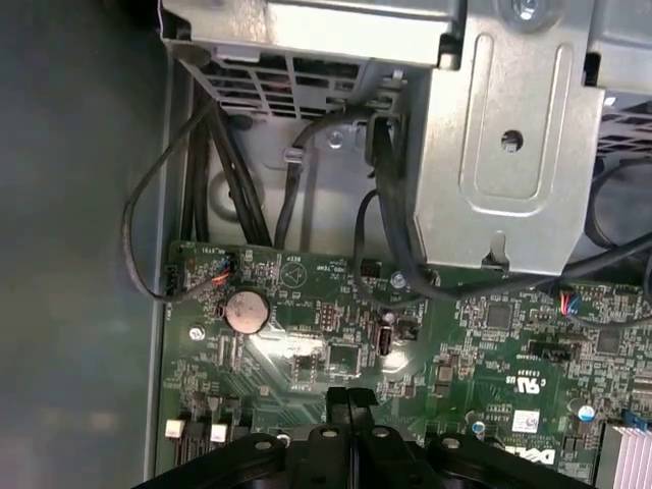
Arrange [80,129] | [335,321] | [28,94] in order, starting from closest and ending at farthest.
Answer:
[28,94] → [80,129] → [335,321]

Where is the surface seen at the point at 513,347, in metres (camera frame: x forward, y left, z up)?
(0.202, -0.095, -0.049)

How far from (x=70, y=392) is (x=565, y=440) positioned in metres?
0.23

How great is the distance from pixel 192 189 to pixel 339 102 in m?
0.09

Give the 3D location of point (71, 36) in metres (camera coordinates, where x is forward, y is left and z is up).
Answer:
(0.109, 0.069, 0.059)

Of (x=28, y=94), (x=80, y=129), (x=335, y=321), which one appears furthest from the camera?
(x=335, y=321)

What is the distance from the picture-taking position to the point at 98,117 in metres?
0.13

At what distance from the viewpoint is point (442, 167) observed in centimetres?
11.0

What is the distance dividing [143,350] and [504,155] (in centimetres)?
16.6

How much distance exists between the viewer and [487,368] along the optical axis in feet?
0.67

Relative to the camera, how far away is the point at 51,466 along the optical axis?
118 mm

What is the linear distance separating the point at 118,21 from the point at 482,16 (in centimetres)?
11.4

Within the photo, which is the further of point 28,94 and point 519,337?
point 519,337

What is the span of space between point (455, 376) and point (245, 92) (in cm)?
16.5

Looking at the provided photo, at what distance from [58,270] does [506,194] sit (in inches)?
5.00

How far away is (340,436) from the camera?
0.11 metres

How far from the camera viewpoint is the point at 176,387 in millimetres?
200

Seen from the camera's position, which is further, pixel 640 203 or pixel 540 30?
pixel 640 203

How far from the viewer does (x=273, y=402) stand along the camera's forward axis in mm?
202

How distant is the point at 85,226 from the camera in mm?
124

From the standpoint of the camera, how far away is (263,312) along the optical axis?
0.19m

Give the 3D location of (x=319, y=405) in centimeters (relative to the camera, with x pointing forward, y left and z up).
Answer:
(20.2, 0.2, -7.8)

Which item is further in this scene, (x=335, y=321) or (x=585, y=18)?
(x=335, y=321)
